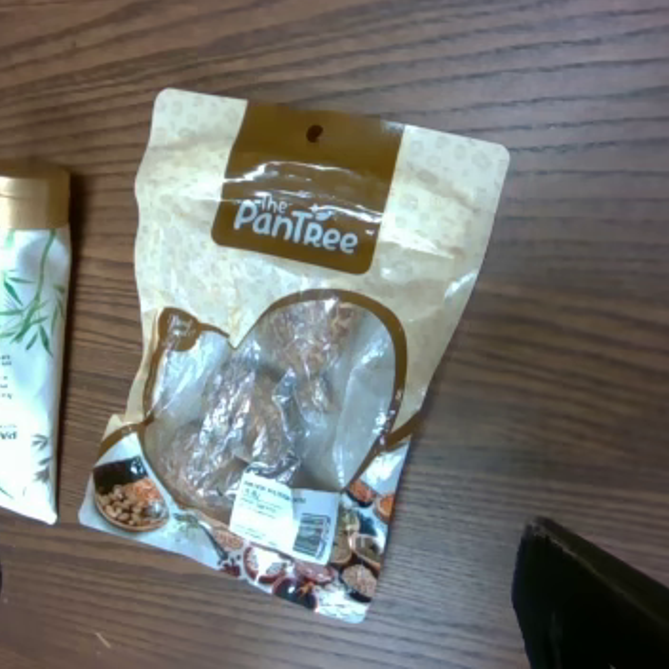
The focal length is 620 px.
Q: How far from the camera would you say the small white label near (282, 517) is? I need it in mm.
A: 288
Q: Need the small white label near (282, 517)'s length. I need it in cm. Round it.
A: 5
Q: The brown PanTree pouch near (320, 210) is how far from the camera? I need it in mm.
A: 261
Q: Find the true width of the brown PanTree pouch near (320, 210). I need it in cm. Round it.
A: 14
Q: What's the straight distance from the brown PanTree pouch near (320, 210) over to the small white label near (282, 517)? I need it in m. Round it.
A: 0.14
